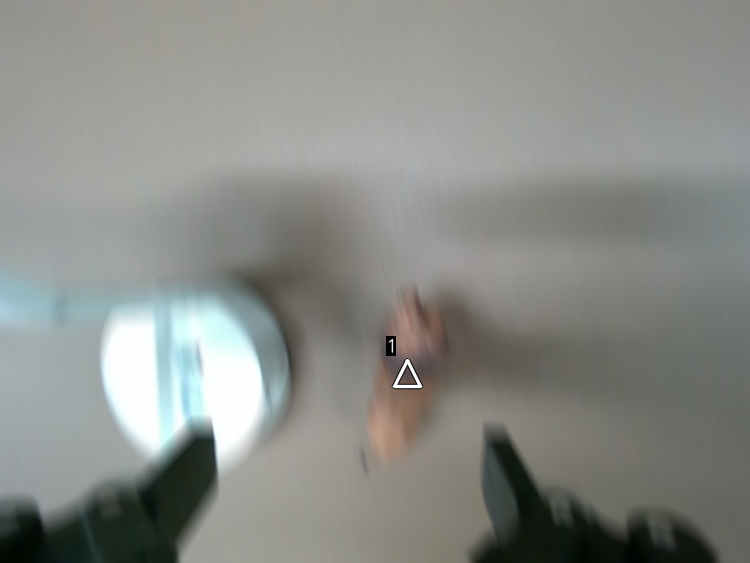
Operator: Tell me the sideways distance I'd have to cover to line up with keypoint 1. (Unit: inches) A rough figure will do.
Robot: Right: 1 inch.
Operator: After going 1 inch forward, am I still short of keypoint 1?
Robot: Yes.
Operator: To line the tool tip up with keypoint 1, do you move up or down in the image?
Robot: Up.
